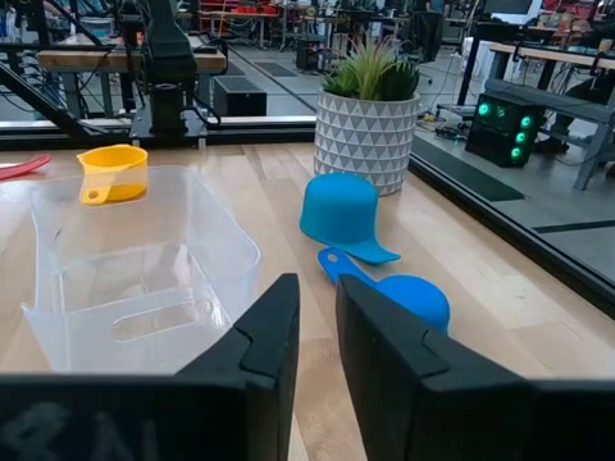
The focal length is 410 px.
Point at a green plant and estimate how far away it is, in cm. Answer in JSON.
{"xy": [374, 77], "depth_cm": 50.2}
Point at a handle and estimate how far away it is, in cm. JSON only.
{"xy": [337, 264], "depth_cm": 38.2}
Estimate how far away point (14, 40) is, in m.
1.814
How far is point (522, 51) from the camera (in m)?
3.047
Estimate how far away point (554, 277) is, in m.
0.391
